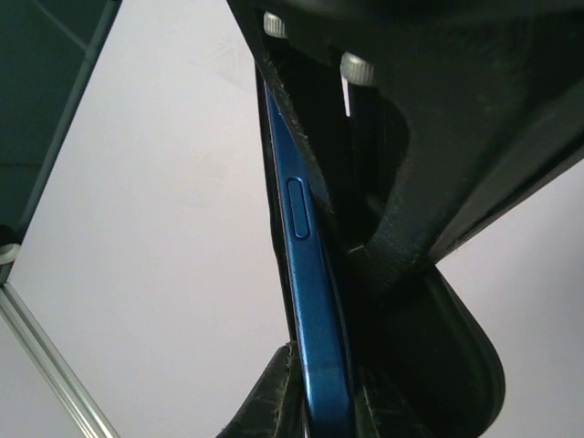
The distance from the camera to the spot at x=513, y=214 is 0.366 m.
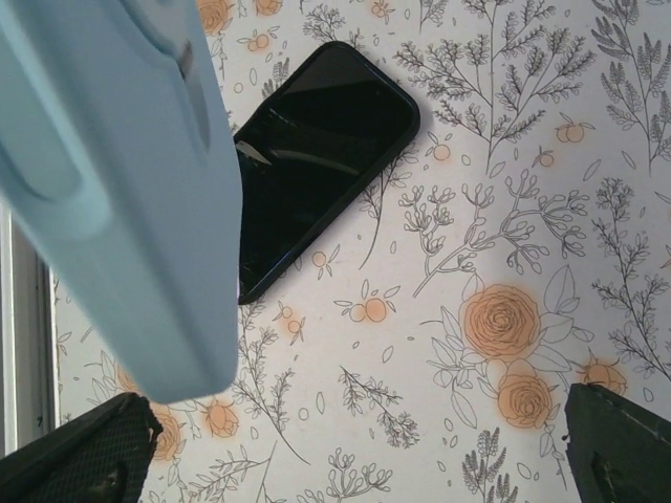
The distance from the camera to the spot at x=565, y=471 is 0.214 m.
